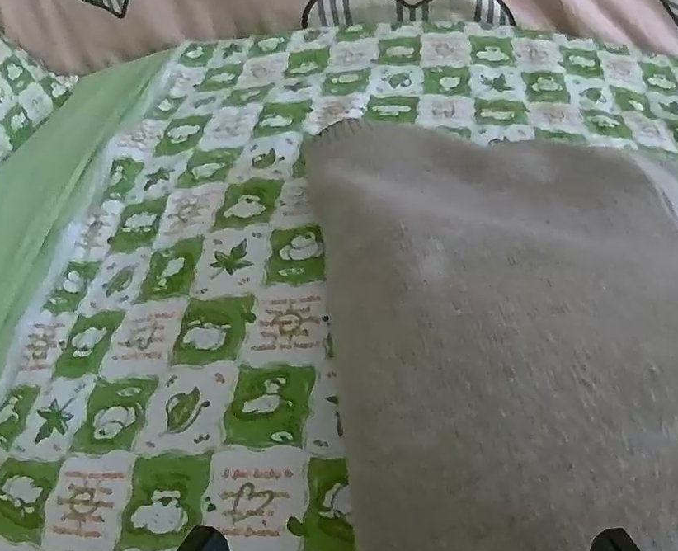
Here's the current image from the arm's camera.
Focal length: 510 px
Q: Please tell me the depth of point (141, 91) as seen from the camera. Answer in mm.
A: 450 millimetres.
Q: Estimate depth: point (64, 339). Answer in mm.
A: 271 millimetres.
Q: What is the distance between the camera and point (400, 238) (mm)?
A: 204 millimetres.
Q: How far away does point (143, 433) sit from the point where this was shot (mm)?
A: 217 millimetres.
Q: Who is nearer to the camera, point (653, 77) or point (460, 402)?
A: Point (460, 402).
